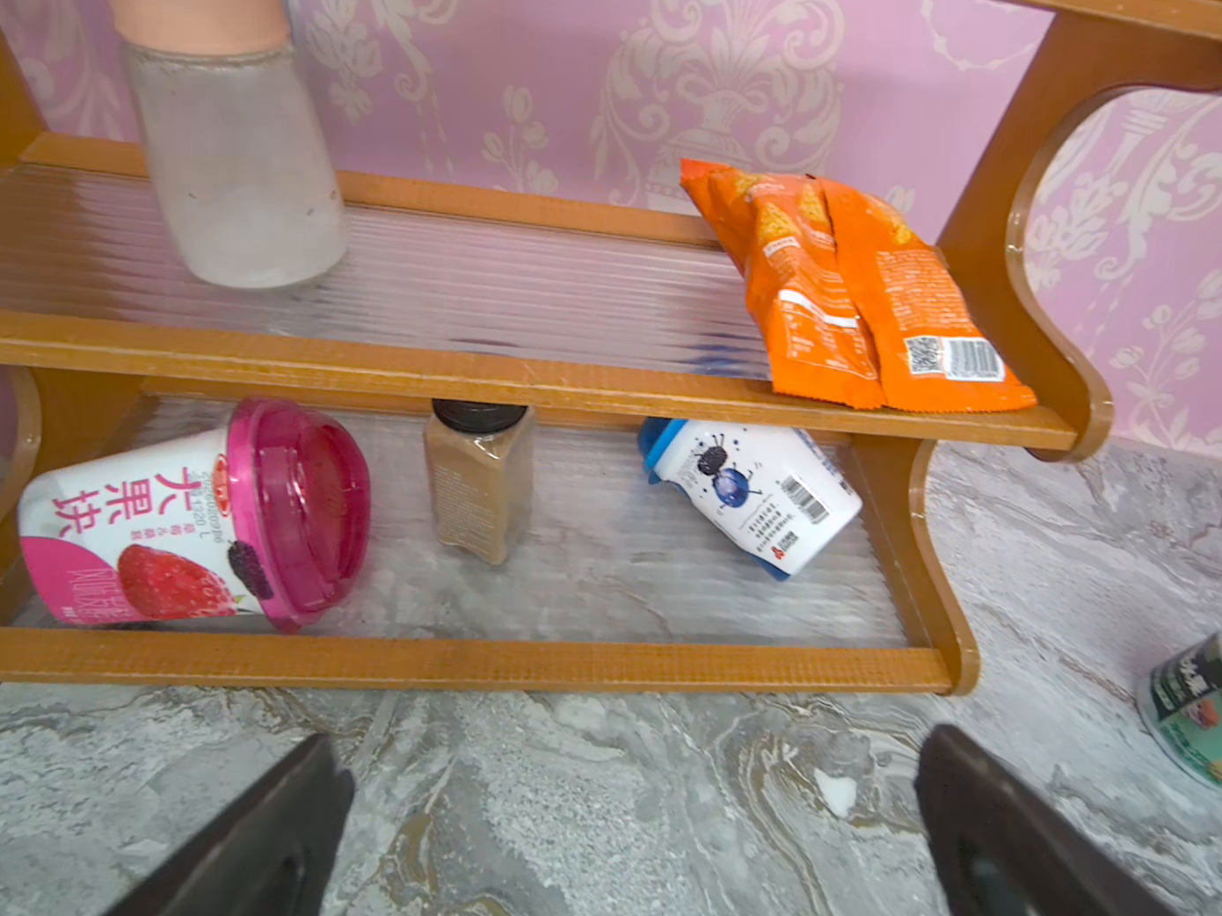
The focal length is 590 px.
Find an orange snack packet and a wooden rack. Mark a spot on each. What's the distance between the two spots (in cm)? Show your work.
Orange snack packet: at (767, 212), depth ≈ 25.2 cm
Wooden rack: at (1189, 6), depth ≈ 18.1 cm
Offset across the image ≈ 11.9 cm
Depth offset = 25.2 − 18.1 = 7.1 cm
Distance = √(offset across the image² + depth offset²) = √(11.9² + 7.1²) = 13.9 cm
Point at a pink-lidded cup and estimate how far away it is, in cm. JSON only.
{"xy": [215, 523], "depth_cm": 24.0}
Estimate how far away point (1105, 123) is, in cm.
40.4
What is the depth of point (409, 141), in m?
0.465
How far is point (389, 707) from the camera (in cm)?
27.5
